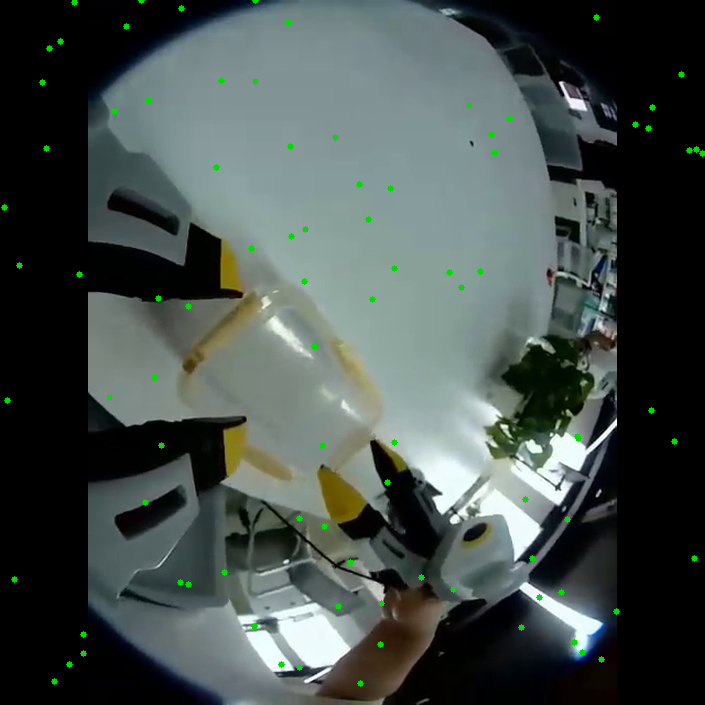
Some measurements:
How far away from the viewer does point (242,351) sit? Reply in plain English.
Estimated at 19.7 cm.
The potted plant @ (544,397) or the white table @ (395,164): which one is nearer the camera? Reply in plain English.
Should be the white table.
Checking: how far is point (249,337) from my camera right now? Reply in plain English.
Approximately 19.5 cm.
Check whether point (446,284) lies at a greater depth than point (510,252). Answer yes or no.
no
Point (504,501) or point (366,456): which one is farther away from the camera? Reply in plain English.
Point (504,501).
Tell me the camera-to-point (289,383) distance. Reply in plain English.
Approximately 24.0 cm.
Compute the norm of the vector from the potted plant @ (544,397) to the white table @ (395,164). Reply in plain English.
Just about 53.2 cm.
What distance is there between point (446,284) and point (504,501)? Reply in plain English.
Roughly 562.7 cm.
